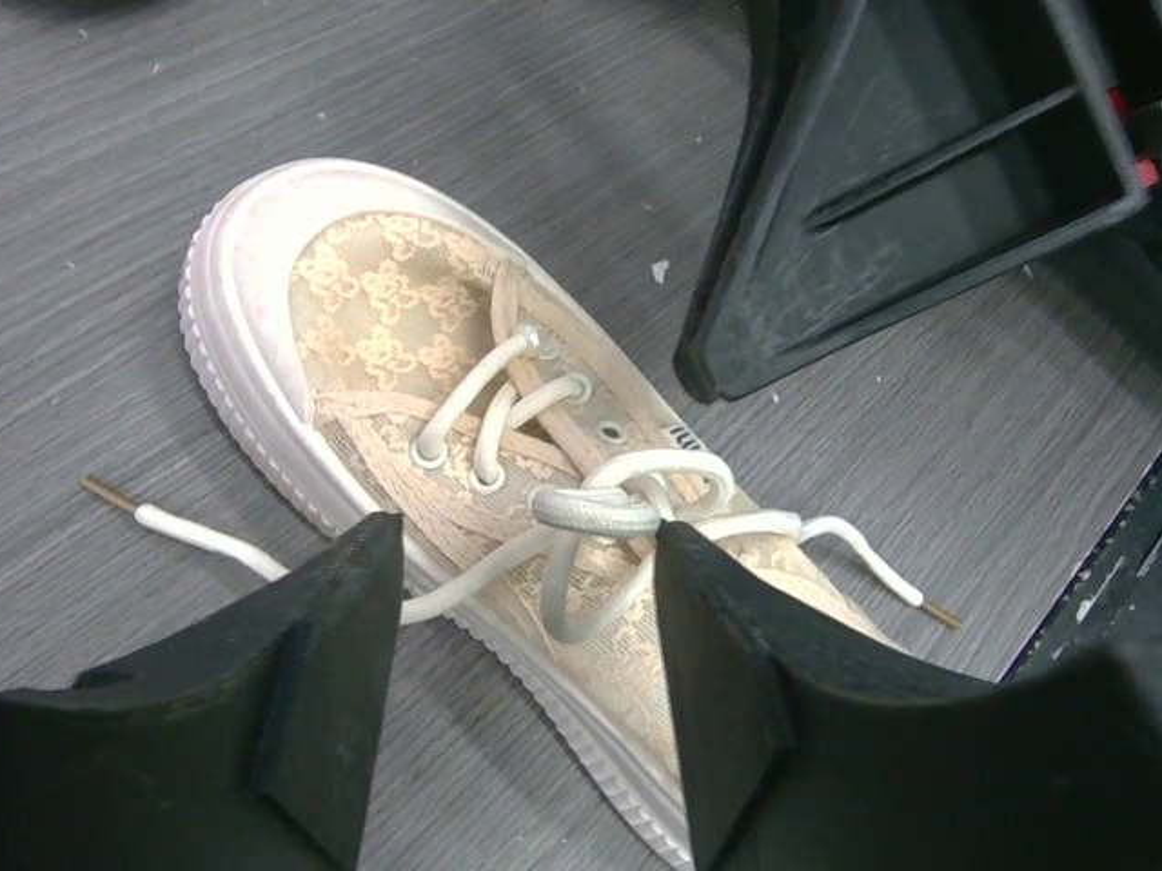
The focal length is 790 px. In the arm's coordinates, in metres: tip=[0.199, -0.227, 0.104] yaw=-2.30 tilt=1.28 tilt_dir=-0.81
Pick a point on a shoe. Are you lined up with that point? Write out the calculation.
Shoe: pixel (327, 298)
Where the gripper would land if lowered vertically: (482, 574)
Gap right in the image: about -0.042 m
Gap up in the image: about 0.068 m
Image right, in the arm's axes = (cos(yaw), sin(yaw)) = (cos(-2.30), sin(-2.30)) = (-0.666, -0.746)
Image up, in the arm's axes = (-sin(yaw), cos(yaw)) = (0.746, -0.666)
Move = gap right * image right + gap up * image up = -0.042 * (-0.666, -0.746) + 0.068 * (0.746, -0.666) = (0.079, -0.014) m
Target = tip + move = (0.199, -0.227) + (0.079, -0.014) = (0.278, -0.241) m
Distance to move = sqrt(0.079^2 + (-0.014)^2) = 0.080 m
Lined up (within 0.02 m)? 0.080 >= 0.02, so no
